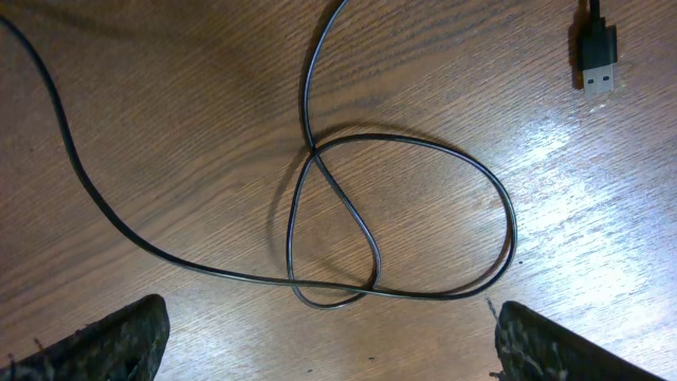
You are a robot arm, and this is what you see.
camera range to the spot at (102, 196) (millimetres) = 215
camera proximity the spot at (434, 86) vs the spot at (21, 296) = spot at (434, 86)
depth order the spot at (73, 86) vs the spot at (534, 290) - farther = spot at (534, 290)
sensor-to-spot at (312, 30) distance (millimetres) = 174
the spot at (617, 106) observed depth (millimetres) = 183
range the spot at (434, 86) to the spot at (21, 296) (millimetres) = 321
